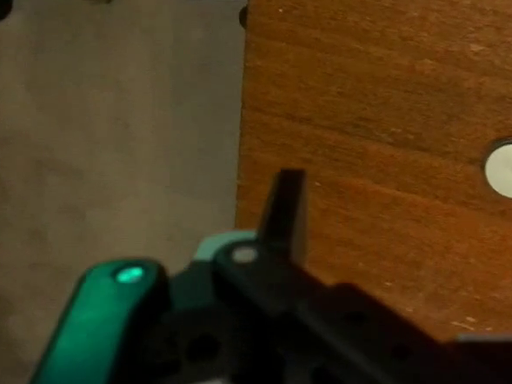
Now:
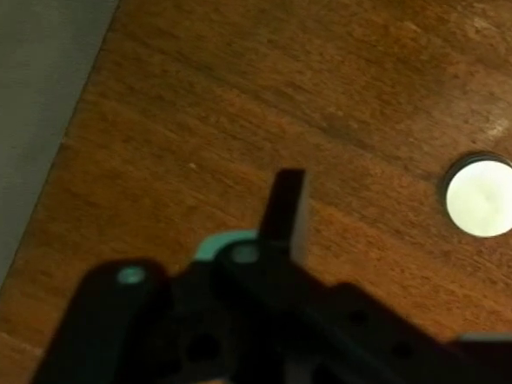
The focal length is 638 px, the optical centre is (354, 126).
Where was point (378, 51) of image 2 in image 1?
[411, 83]
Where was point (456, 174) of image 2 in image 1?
[488, 157]
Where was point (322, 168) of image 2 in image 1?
[397, 169]
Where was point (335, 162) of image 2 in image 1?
[405, 163]
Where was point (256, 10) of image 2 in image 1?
[325, 76]
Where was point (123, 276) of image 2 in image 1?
on the gripper
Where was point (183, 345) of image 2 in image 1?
on the gripper
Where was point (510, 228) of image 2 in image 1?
out of view
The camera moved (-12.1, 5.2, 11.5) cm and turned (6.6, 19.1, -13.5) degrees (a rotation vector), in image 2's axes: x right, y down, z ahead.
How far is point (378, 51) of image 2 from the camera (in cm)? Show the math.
Same point in image 1: (411, 83)
Lens distortion: small
With the camera's turn undone = (411, 83) rotated by (-6.6, -19.1, 13.5) degrees = (197, 146)
Shift in x = 197 − 378 = -181 px
Pixels from centre = 197 − 354 = -157 px
Depth = (focal length × move right − pixels from centre × move ahead) ÷ shift = (638 × (-12.1) − (-157) × 11.5) ÷ (-181) = (-7719.8 − (-1805.5)) ÷ (-181) = -5914.3 ÷ (-181) = 32.7 cm
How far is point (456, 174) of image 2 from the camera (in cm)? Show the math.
Same point in image 1: (488, 157)
Lens distortion: small
With the camera's turn undone = (488, 157) rotated by (-6.6, -19.1, 13.5) degrees = (255, 236)
Shift in x = 255 − 456 = -201 px
Pixels from centre = 255 − 354 = -99 px
Depth = (focal length × move right − pixels from centre × move ahead) ÷ shift = (638 × (-12.1) − (-99) × 11.5) ÷ (-201) = (-7719.8 − (-1138.5)) ÷ (-201) = -6581.3 ÷ (-201) = 32.7 cm
